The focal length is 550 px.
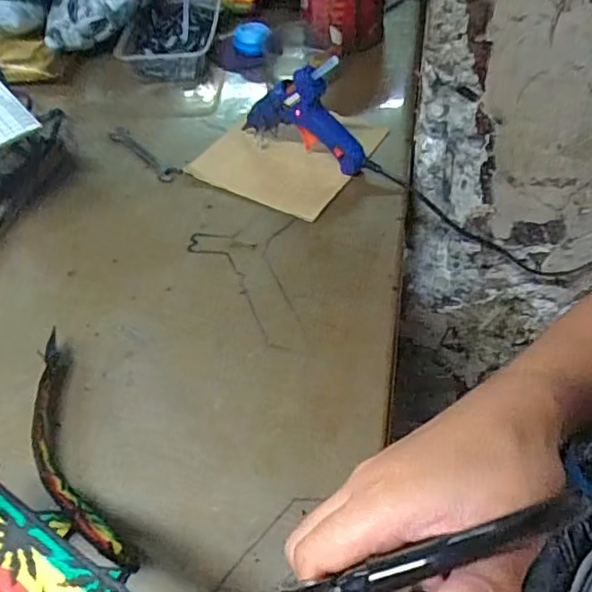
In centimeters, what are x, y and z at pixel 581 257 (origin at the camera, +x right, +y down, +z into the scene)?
(27.7, -3.8, 53.3)

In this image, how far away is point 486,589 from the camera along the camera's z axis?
0.158 metres

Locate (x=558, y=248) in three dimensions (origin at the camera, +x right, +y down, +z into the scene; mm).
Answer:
(254, -46, 532)

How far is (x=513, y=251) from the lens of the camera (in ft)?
1.796

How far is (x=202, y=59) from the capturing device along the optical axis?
0.692 metres

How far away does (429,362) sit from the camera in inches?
28.57

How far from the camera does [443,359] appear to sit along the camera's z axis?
71.5cm

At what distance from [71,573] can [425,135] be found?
0.495m

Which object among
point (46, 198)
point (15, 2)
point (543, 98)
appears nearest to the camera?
point (543, 98)

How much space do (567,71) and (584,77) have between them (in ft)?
0.045

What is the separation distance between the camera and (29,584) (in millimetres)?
175

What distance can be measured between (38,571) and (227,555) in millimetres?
174

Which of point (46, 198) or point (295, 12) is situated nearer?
point (46, 198)

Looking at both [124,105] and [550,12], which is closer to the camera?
[550,12]

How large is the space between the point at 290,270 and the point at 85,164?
29.3 centimetres

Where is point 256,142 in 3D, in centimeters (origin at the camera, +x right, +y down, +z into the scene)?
(-4.3, -16.5, 59.1)

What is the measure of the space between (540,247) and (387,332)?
0.215 m

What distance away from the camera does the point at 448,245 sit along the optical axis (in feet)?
1.893

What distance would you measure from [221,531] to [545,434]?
0.207 meters

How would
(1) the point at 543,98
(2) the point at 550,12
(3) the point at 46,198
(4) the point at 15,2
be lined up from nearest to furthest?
(2) the point at 550,12
(1) the point at 543,98
(3) the point at 46,198
(4) the point at 15,2

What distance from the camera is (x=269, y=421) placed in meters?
0.385

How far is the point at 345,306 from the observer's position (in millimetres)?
448

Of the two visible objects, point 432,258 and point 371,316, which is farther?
point 432,258
